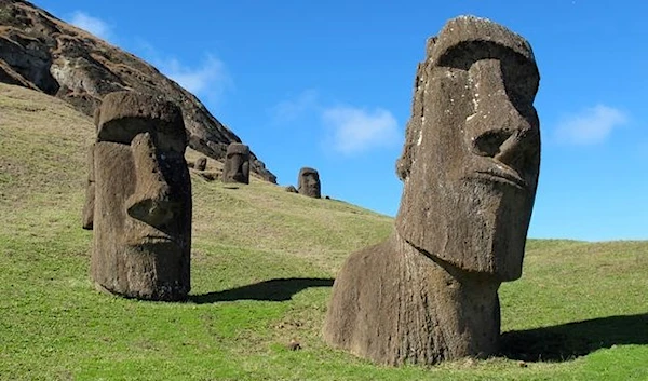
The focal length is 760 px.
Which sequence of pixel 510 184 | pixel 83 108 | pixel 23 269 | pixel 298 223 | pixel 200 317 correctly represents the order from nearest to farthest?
pixel 510 184
pixel 200 317
pixel 23 269
pixel 298 223
pixel 83 108

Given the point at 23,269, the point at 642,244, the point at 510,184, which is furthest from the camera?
the point at 642,244

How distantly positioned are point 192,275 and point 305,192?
31.7m

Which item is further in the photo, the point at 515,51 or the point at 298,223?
the point at 298,223

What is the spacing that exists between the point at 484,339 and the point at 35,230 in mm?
18098

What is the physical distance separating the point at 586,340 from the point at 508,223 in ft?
9.64

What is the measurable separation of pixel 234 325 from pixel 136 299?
112 inches

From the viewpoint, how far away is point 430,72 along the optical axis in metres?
11.3

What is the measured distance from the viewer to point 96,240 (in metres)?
16.6

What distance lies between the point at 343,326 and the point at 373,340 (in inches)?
31.5

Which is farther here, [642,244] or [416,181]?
[642,244]

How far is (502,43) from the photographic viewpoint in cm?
1082

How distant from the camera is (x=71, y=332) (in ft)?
41.3

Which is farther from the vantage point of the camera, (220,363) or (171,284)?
(171,284)

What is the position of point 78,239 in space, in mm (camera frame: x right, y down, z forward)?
(-7792, 1541, 24141)

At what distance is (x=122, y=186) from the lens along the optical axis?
54.1 feet

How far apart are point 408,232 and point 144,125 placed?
327 inches

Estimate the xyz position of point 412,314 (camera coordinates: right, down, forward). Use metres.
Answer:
(1.24, 1.75, 10.72)

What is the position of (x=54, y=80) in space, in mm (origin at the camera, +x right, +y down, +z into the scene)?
(-24734, -10112, 69875)

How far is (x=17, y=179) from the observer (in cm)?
3192

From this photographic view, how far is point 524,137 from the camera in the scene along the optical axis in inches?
405

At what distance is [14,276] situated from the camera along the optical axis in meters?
17.1

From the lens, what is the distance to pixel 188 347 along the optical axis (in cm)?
1240
